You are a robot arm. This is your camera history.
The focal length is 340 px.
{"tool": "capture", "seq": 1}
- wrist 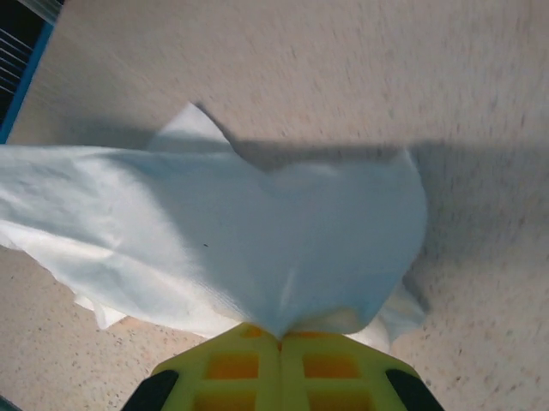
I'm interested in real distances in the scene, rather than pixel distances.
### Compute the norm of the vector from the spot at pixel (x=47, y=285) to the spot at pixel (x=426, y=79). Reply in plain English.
approx 19.7 in

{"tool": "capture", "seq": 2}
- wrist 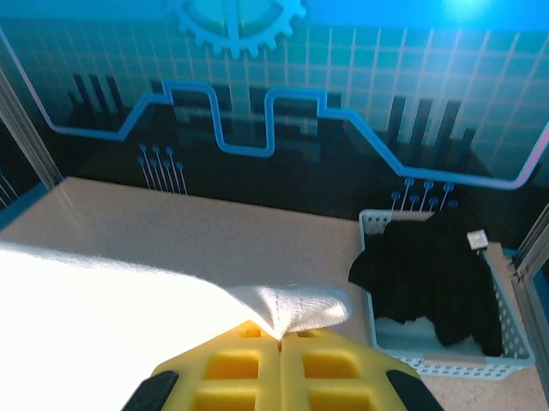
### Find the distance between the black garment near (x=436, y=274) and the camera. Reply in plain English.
Roughly 21.5 in from the viewpoint.

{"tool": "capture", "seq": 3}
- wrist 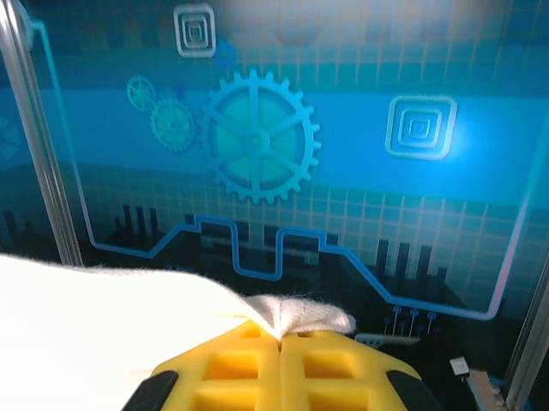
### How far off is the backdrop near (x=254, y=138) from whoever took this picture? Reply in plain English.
Depth: 28.7 in.

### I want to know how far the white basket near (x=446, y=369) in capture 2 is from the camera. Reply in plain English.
Roughly 19.0 in from the viewpoint.

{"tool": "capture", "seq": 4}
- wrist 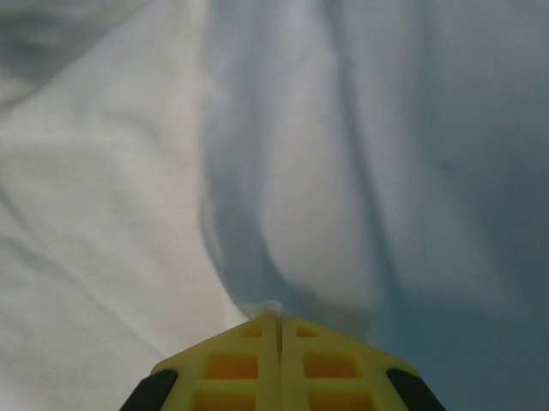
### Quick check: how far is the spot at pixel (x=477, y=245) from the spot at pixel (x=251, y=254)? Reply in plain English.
Looks like 3.2 in.

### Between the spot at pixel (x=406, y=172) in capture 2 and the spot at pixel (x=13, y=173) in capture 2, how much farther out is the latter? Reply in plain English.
My estimate is 8.5 in.

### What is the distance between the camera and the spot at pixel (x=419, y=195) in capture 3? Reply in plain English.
Looks like 26.0 in.

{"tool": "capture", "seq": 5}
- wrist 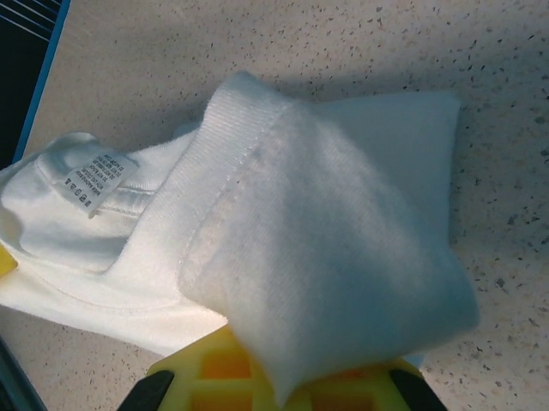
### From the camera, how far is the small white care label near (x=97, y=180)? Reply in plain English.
Estimated at 6.6 in.

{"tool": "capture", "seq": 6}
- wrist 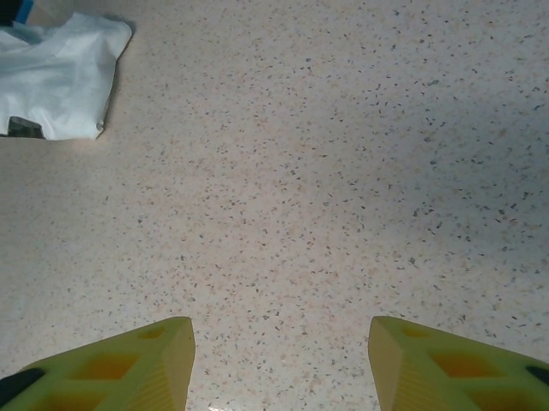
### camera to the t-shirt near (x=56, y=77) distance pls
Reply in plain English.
Depth: 17.9 in.

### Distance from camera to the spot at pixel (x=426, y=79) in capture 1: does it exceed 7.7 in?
Yes.

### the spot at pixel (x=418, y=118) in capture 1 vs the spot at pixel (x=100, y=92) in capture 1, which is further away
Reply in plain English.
That would be the spot at pixel (x=100, y=92) in capture 1.

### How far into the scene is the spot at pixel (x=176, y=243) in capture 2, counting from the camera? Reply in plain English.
28.9 in or so.

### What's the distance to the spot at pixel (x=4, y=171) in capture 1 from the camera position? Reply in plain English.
12.6 in or so.

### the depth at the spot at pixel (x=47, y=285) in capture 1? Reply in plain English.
17.2 in.

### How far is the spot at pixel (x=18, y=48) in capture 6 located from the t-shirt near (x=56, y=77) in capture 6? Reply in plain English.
Roughly 3.4 in in a straight line.

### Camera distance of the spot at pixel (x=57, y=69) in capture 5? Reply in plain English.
It's 22.2 in away.

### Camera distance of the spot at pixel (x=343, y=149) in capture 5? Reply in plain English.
Approximately 2.8 in.

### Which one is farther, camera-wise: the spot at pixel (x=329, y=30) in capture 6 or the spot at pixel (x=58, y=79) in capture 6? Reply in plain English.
The spot at pixel (x=58, y=79) in capture 6 is farther.

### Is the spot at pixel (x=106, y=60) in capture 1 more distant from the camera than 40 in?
No.

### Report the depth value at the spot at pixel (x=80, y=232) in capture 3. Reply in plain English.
Its depth is about 39.3 in.

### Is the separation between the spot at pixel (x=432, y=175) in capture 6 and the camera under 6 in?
No.

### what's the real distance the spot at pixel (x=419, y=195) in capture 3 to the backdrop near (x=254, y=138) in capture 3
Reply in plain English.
14.1 in

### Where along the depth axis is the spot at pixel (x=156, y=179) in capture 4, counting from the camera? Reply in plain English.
Somewhere near 4.7 in.

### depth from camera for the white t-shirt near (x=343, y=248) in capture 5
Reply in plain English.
It's roughly 2.4 in from the lens.

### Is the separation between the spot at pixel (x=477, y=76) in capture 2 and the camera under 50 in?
Yes.

